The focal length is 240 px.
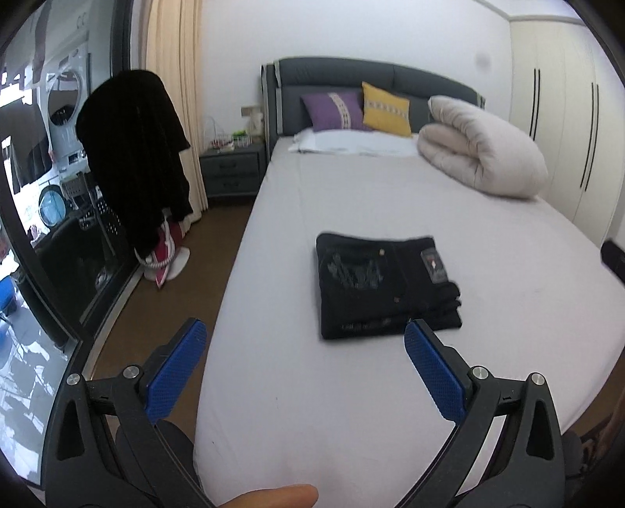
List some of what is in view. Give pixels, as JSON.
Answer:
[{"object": "pants", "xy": [385, 291]}, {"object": "rolled duvet", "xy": [483, 151]}, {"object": "bed", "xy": [352, 410]}]

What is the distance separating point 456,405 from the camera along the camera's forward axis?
0.06 meters

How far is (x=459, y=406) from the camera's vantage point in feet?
0.19
